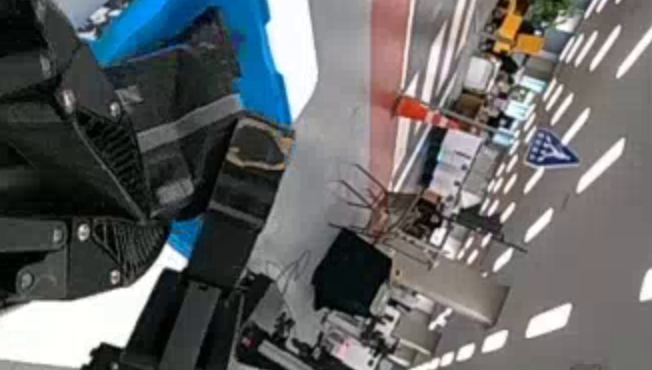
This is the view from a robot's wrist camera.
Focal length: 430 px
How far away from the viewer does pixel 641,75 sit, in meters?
Roughly 5.917 m
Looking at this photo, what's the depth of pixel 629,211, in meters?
Roughly 4.522 m
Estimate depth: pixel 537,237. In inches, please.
Roughly 280.5 in
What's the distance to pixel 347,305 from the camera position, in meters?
Roughly 4.978 m
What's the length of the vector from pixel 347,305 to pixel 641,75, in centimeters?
Roughly 495.5 cm
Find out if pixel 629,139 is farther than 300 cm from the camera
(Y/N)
Y
